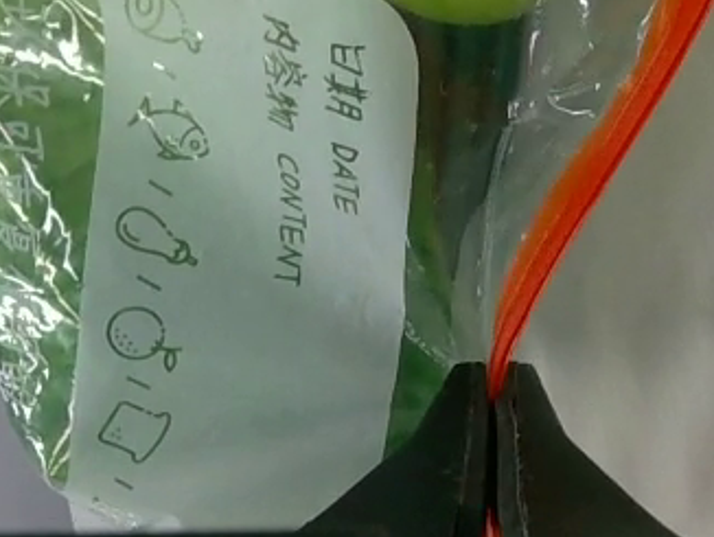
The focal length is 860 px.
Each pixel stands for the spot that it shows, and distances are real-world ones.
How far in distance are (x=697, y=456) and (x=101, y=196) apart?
117 millimetres

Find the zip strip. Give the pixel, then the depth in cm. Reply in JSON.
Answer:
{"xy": [636, 99], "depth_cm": 14.4}

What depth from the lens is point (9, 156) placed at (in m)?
0.151

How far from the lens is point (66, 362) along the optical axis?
6.20 inches

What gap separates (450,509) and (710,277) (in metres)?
0.088

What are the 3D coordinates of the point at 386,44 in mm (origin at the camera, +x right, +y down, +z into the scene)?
(5, -34, 130)

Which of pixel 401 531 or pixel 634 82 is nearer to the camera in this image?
pixel 401 531

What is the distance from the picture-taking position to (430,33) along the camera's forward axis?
13.4 centimetres

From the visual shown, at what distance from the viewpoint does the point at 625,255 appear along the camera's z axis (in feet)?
0.537

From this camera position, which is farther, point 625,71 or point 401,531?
point 625,71

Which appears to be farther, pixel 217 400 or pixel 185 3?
pixel 217 400

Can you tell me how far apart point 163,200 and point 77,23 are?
30mm

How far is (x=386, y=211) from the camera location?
0.140 m

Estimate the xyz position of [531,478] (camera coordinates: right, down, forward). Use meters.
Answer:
(0.019, 0.023, 0.091)

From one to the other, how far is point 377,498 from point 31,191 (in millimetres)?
92

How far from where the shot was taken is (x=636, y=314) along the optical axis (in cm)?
16.4

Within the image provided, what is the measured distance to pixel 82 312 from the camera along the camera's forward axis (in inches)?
5.89

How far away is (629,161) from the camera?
0.160 m
